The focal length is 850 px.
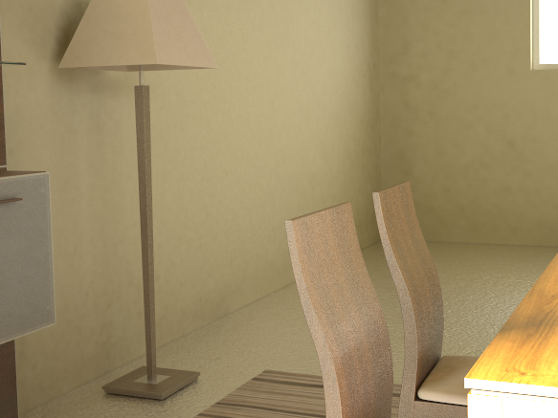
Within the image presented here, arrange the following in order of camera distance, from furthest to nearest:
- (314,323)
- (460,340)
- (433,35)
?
(433,35)
(460,340)
(314,323)

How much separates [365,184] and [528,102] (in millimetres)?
1582

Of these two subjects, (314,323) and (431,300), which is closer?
(314,323)

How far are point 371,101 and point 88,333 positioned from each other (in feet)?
13.7

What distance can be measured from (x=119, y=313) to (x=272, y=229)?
1.72 metres

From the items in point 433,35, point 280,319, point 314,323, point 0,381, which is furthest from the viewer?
point 433,35

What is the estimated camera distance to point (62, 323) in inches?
152

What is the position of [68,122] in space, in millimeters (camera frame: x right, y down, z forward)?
(-933, -385, 3841)

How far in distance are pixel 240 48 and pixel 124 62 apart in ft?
5.99

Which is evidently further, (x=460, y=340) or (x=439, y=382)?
(x=460, y=340)

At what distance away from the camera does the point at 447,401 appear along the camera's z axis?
90.9 inches

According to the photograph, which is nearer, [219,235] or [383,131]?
[219,235]

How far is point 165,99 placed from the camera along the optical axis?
4525mm

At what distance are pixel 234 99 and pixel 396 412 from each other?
95.0 inches

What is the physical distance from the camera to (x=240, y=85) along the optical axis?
5279mm

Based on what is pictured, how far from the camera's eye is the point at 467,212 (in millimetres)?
7504

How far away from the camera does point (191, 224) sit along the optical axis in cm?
481

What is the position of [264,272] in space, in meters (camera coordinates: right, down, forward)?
(-0.09, 0.42, 5.66)

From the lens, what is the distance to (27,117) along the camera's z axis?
3.61 m

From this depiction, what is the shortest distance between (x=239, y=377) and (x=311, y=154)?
8.56ft

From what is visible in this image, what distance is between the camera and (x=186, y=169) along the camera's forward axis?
4741 mm

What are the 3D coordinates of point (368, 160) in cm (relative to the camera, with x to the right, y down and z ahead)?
(80, -43, 748)

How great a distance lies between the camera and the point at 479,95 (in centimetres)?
733
